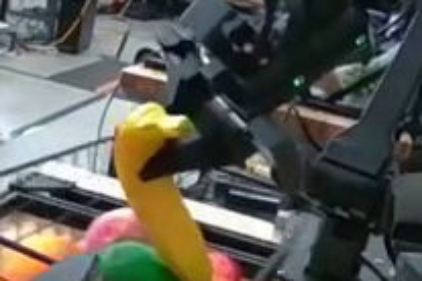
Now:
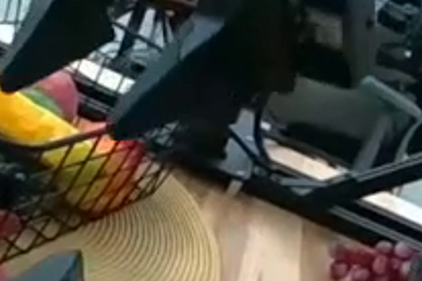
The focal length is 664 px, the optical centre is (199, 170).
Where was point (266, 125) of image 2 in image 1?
[390, 242]
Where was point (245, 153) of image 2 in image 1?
[379, 278]
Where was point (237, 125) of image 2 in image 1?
[367, 251]
